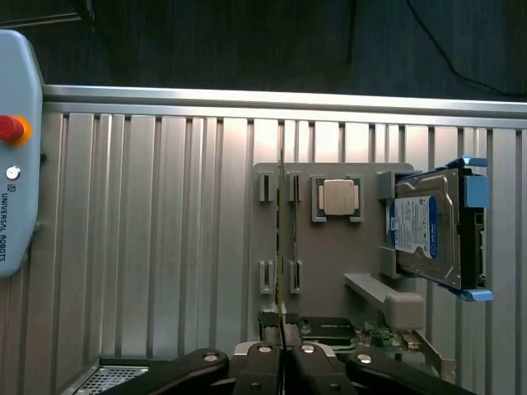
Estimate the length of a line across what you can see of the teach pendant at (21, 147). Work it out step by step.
Actual size ≈ 27.6 cm
Edge pixels: (21, 34), (21, 265)
Size in the image = 265 - 34 = 231 px
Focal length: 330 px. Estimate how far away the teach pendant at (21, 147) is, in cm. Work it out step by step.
Distance from the camera = focal length · actual size / size in the image = 330 · 27.6 / 231 = 39.4 cm
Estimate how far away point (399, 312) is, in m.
0.272
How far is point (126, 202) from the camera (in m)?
0.412
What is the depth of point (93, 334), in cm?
40.5
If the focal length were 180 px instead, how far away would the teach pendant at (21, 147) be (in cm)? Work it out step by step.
Distance from the camera = focal length · actual size / size in the image = 180 · 27.6 / 231 = 21.5 cm
